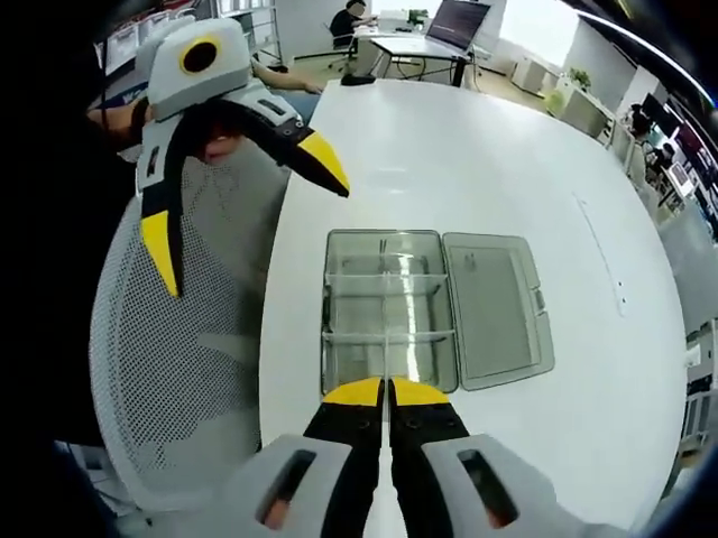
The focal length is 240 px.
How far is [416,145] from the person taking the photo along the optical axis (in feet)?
1.260

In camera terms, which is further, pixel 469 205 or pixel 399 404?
pixel 469 205

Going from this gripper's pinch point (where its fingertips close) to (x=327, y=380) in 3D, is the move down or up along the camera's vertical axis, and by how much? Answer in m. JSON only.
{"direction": "down", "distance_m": 0.034}

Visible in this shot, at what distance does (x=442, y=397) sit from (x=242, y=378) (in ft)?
0.787

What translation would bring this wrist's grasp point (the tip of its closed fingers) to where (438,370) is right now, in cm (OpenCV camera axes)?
(5.2, 4.5, 9.9)

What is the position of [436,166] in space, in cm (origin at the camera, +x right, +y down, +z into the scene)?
(10.0, -18.0, 35.9)

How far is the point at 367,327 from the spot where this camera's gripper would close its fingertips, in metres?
0.118

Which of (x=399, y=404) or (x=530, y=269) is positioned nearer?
(x=399, y=404)

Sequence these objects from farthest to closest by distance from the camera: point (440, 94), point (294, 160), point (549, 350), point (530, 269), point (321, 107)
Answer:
point (440, 94) > point (321, 107) > point (530, 269) > point (549, 350) > point (294, 160)

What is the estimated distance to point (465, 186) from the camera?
342mm

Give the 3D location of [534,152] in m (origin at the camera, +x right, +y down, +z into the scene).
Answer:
(0.378, -0.292, 0.423)

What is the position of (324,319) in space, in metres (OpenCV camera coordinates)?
(-0.047, 0.041, 0.204)

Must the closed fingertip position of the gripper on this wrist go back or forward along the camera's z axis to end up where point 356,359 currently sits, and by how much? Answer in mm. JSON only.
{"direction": "forward", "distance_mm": 103}

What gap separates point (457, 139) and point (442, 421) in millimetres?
487

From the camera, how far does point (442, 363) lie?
8.91 inches

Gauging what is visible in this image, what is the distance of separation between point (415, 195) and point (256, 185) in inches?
8.97

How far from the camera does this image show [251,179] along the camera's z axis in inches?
10.75

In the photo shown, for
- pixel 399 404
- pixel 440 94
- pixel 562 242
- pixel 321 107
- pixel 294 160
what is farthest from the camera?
pixel 440 94

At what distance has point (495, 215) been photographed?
1.051 ft

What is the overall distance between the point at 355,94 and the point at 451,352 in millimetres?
617

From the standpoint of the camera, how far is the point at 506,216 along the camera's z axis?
0.321 m

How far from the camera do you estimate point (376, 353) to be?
0.234 m

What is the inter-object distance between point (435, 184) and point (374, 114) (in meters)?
0.246

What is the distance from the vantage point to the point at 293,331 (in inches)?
9.42

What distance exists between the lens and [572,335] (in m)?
0.243

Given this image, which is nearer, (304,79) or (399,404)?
(399,404)

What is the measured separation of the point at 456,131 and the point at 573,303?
0.400m
